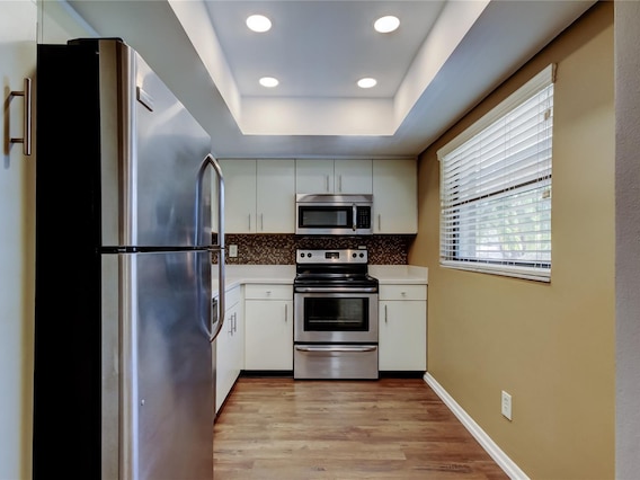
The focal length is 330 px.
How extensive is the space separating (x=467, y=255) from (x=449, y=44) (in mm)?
1309

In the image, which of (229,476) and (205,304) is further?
(229,476)

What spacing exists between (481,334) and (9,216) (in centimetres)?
218

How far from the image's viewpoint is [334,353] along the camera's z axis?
115 inches

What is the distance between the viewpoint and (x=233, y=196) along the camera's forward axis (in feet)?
10.8

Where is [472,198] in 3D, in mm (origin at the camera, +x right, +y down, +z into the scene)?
(1007, -270, 2191)

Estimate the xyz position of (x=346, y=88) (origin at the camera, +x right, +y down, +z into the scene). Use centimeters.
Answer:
(20, -113, 248)

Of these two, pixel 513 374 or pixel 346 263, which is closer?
pixel 513 374

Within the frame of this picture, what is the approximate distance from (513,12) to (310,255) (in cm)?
255

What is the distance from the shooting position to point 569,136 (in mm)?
1336

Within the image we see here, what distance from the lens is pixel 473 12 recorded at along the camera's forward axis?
4.30 feet

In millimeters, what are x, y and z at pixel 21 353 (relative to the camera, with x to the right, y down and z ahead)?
(-670, 255, 744)

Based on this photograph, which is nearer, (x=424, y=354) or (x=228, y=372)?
(x=228, y=372)

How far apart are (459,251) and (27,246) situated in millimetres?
2354

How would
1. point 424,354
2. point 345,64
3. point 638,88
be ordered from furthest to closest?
1. point 424,354
2. point 345,64
3. point 638,88

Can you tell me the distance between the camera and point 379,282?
2.95m

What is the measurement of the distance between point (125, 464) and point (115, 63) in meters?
1.00

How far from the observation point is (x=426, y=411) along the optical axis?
7.72ft

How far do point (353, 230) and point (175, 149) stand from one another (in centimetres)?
229

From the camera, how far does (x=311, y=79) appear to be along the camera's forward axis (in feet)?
7.68

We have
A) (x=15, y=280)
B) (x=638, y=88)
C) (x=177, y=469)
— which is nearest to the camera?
(x=638, y=88)

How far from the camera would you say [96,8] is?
4.00ft

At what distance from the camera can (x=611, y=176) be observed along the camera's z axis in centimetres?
114
